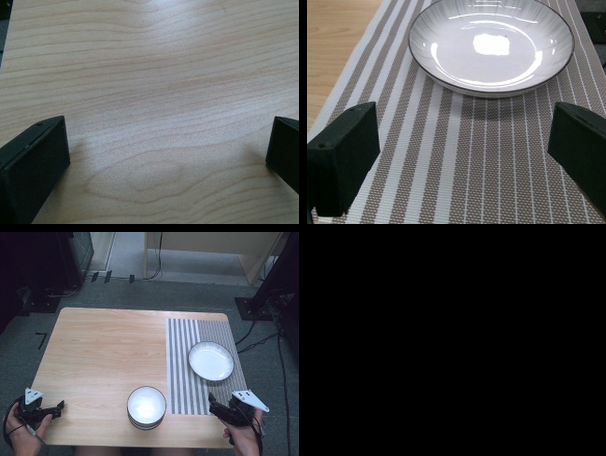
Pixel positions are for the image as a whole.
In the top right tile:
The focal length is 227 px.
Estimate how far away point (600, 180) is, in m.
0.07
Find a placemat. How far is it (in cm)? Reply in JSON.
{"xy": [444, 147], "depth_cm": 20.7}
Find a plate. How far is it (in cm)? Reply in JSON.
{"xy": [491, 41], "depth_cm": 28.4}
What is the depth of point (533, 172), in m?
0.19
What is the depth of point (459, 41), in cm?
28.8
